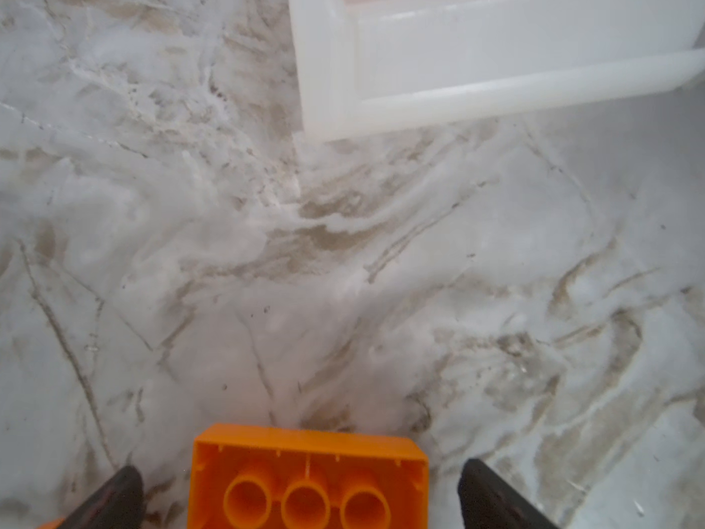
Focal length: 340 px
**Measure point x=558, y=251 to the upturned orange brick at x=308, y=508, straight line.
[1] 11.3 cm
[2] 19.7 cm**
1

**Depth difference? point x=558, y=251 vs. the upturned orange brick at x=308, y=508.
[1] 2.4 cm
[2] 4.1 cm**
2

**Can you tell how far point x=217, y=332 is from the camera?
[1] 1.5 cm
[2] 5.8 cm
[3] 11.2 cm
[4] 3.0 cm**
3

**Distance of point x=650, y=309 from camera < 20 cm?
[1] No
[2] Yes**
2

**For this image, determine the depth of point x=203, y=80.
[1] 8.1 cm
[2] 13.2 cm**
2

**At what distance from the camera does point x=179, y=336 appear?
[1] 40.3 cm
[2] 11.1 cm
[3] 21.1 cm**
2

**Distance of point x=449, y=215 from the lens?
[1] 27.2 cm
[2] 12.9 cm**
2

